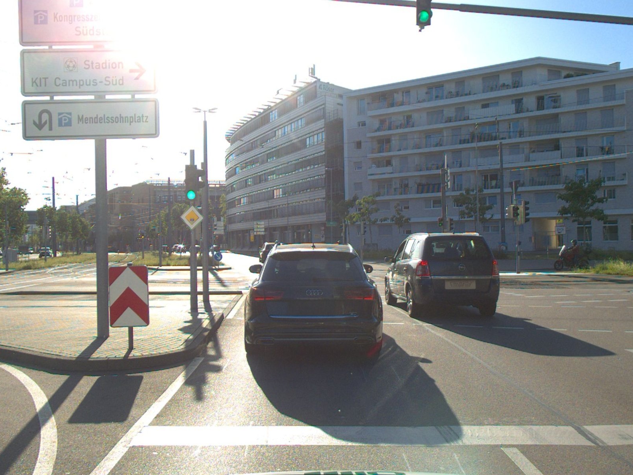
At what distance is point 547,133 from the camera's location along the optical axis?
72.7m

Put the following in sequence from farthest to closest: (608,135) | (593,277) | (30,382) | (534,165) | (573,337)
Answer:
(534,165) → (608,135) → (593,277) → (573,337) → (30,382)

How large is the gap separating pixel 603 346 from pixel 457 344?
6.80ft

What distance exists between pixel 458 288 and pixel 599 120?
218 feet

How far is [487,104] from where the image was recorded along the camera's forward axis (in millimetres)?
79039

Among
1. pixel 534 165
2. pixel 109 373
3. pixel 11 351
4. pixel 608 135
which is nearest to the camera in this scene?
pixel 109 373

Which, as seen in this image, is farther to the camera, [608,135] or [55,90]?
[608,135]

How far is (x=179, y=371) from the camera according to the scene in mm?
7606

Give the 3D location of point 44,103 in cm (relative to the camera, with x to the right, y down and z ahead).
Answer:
(-399, -186, 937)

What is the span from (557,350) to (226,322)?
588 cm

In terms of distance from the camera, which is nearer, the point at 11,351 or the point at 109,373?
the point at 109,373

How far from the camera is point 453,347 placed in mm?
9029

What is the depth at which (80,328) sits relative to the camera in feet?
35.1

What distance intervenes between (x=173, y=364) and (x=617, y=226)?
232 feet

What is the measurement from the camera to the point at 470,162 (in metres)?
78.3

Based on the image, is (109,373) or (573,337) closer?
(109,373)

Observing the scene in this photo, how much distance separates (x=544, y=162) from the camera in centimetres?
7320

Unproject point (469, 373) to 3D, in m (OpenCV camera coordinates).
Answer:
(1.76, 1.50, 7.37)

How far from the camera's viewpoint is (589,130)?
2767 inches

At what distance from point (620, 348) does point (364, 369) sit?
3.93 metres

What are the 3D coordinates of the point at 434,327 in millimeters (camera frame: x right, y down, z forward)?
(2035, 1483, 11045)

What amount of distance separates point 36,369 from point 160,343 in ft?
5.18

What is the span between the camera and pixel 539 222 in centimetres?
7738
